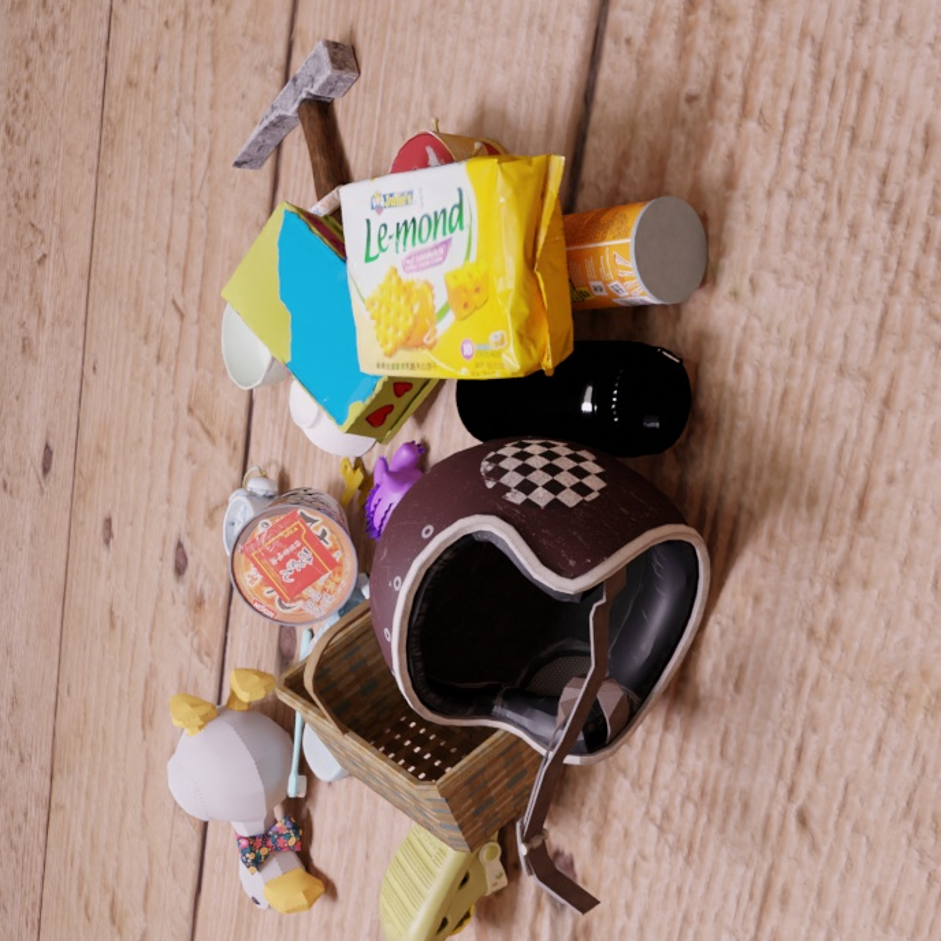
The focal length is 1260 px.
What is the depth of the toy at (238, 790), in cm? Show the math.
Edge pixels: (236, 668), (290, 913)
True size: about 27.8 cm
Apparent size = sqrt((290 - 236)^2 + (913 - 668)^2) = 251 px
Depth = focal length * true size / apparent size = 1260 * 27.8 / 251 = 139.6 cm
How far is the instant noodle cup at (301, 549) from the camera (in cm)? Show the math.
Edge pixels: (295, 488), (295, 626)
True size: about 13.8 cm
Apparent size = 626 - 488 = 138 px
Depth = focal length * true size / apparent size = 1260 * 13.8 / 138 = 126.0 cm
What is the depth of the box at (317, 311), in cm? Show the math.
Edge pixels: (253, 240), (429, 396)
True size: about 22.1 cm
Apparent size = sqrt((429 - 253)^2 + (396 - 240)^2) = 235 px
Depth = focal length * true size / apparent size = 1260 * 22.1 / 235 = 118.5 cm
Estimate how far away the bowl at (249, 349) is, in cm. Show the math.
Edge pixels: (224, 307), (287, 377)
True size: about 10.2 cm
Apparent size = sqrt((287 - 224)^2 + (377 - 307)^2) = 94 px
Depth = focal length * true size / apparent size = 1260 * 10.2 / 94 = 136.7 cm
